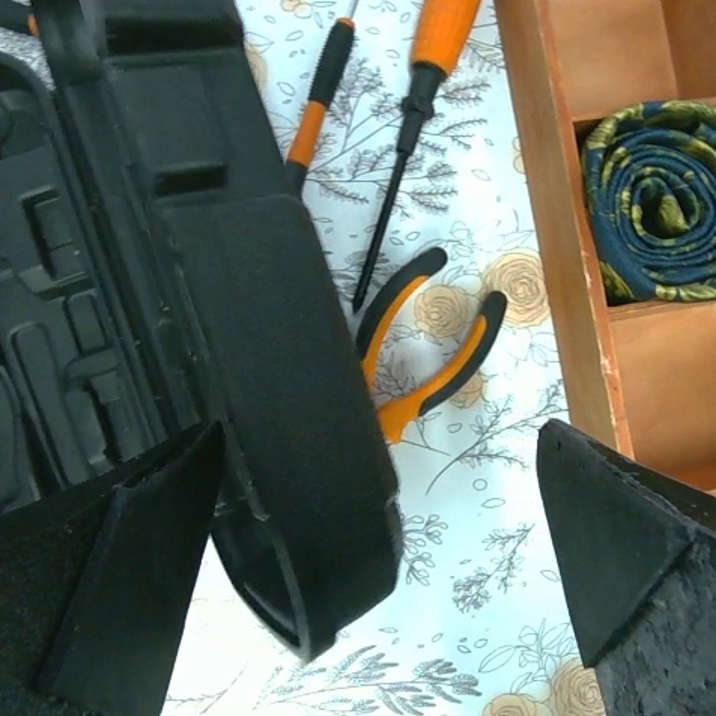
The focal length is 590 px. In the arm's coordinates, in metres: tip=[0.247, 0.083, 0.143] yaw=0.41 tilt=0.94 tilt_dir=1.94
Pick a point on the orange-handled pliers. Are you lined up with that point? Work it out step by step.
Orange-handled pliers: at (403, 408)
Going straight down, the gripper lands at: (378, 435)
Offset right in the image: about 0.015 m
Offset up in the image: about 0.005 m
Image right, in the arm's axes = (cos(yaw), sin(yaw)) = (cos(0.41), sin(0.41)) = (0.917, 0.399)
Image up, in the arm's axes = (-sin(yaw), cos(yaw)) = (-0.399, 0.917)
Move = offset right * image right + offset up * image up = 0.015 * (0.917, 0.399) + 0.005 * (-0.399, 0.917) = (0.012, 0.011) m
Goal = tip + move = (0.247, 0.083) + (0.012, 0.011) = (0.259, 0.094) m
Length of the move = sqrt(0.012^2 + 0.011^2) = 0.016 m
Lined up (within 0.02 m)? 0.016 < 0.02, so yes
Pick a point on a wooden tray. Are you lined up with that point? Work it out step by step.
Wooden tray: at (695, 388)
Going straight down, the gripper lands at: (378, 435)
Offset right in the image: about 0.164 m
Offset up in the image: about 0.014 m
Image right, in the arm's axes = (cos(yaw), sin(yaw)) = (cos(0.41), sin(0.41)) = (0.917, 0.399)
Image up, in the arm's axes = (-sin(yaw), cos(yaw)) = (-0.399, 0.917)
Move = offset right * image right + offset up * image up = 0.164 * (0.917, 0.399) + 0.014 * (-0.399, 0.917) = (0.145, 0.078) m
Goal = tip + move = (0.247, 0.083) + (0.145, 0.078) = (0.392, 0.161) m
Length of the move = sqrt(0.145^2 + 0.078^2) = 0.165 m
Lined up (within 0.02 m)? 0.165 >= 0.02, so no
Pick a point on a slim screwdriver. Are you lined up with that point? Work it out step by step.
Slim screwdriver: at (447, 17)
Going straight down, the gripper lands at: (378, 435)
Offset right in the image: about 0.038 m
Offset up in the image: about 0.190 m
Image right, in the arm's axes = (cos(yaw), sin(yaw)) = (cos(0.41), sin(0.41)) = (0.917, 0.399)
Image up, in the arm's axes = (-sin(yaw), cos(yaw)) = (-0.399, 0.917)
Move = offset right * image right + offset up * image up = 0.038 * (0.917, 0.399) + 0.190 * (-0.399, 0.917) = (-0.041, 0.189) m
Goal = tip + move = (0.247, 0.083) + (-0.041, 0.189) = (0.206, 0.272) m
Length of the move = sqrt((-0.041)^2 + 0.189^2) = 0.193 m
Lined up (within 0.02 m)? 0.193 >= 0.02, so no
